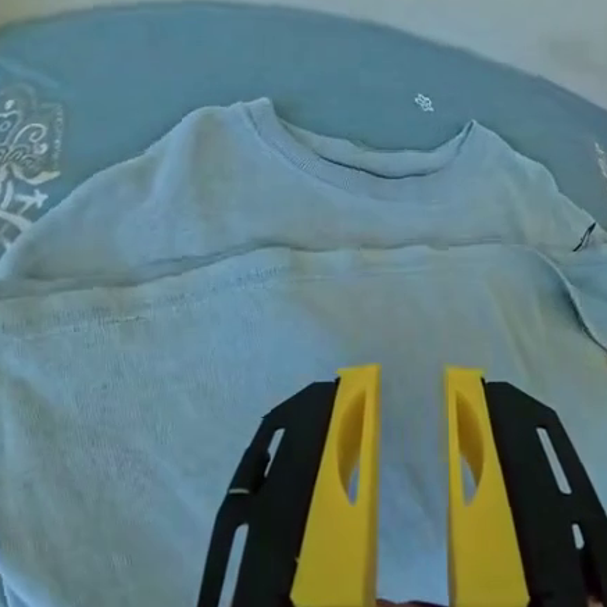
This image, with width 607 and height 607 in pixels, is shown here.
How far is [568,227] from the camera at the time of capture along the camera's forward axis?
1.346ft

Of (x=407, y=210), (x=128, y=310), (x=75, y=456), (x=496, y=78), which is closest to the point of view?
(x=75, y=456)

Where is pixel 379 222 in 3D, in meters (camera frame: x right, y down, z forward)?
(0.061, -0.068, 0.323)

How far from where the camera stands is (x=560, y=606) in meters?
0.04

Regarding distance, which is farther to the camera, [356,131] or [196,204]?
[356,131]

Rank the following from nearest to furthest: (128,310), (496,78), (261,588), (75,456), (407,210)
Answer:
(261,588) → (75,456) → (128,310) → (407,210) → (496,78)

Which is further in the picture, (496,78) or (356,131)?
(496,78)

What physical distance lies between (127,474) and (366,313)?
18.4 cm

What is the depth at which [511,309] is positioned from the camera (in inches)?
12.78

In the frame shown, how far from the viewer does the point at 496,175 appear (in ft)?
1.28

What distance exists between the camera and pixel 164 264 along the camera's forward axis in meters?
0.26

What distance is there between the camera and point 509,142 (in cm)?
44.0

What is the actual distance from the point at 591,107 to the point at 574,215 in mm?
435

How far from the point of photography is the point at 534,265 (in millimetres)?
359

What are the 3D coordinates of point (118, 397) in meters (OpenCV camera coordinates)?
(-0.109, 0.049, 0.215)

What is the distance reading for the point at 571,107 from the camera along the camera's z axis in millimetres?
579

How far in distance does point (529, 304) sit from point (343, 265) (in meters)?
0.19

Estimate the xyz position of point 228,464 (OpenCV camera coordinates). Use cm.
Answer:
(-4.3, 8.3, 19.9)

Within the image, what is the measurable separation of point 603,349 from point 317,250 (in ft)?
1.07

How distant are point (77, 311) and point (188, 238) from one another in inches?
3.42

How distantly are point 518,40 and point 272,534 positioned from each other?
732 millimetres

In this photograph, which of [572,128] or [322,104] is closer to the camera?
[322,104]

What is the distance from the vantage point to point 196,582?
17.5 cm
